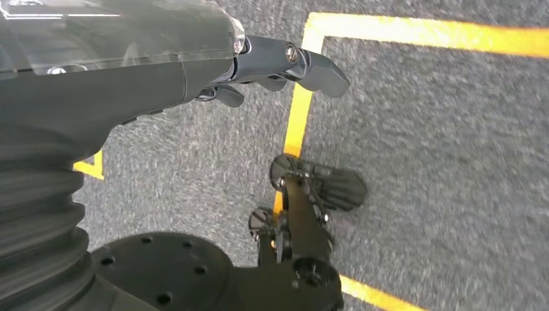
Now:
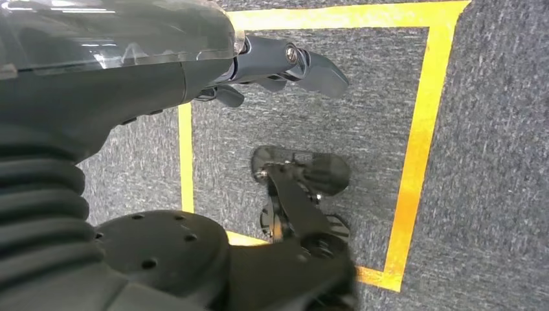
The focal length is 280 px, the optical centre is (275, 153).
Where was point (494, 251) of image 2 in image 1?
out of view
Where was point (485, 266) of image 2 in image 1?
out of view
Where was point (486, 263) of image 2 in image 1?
out of view
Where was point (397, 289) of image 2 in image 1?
out of view
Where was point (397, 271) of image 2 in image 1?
out of view
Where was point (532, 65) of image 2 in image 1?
out of view
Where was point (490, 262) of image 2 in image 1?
out of view
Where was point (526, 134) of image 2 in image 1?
out of view
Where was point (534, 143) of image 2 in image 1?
out of view
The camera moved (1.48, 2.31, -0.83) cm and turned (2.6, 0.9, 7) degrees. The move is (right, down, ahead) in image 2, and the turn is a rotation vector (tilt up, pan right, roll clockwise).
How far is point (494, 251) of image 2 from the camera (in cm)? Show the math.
In image 1: out of view, so can't triangulate
Estimated depth ~ 10.6 cm
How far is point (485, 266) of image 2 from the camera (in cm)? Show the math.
In image 1: out of view, so can't triangulate
Estimated depth ~ 10.9 cm
